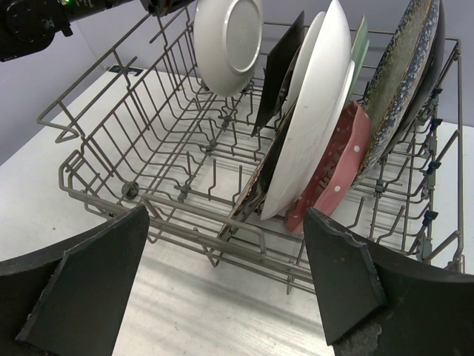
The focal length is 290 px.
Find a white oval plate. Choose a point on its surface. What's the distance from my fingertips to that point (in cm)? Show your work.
Where the fingertips would meet: pixel (225, 214), depth: about 14.9 cm
White oval plate: pixel (326, 73), depth: about 21.3 cm
Forward = object depth - fingertip depth = 21.3 - 14.9 = 6.4 cm
Right of the fingertips: about 7.2 cm
Down from the fingertips: about -9.6 cm
Distance = sqrt(forward^2 + right^2 + down^2) = sqrt(6.4^2 + 7.2^2 + (-9.6)^2) = 13.6 cm
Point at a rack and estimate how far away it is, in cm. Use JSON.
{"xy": [170, 147], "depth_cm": 61.0}
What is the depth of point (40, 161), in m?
0.645
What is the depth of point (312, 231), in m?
0.136
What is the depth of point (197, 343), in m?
0.391
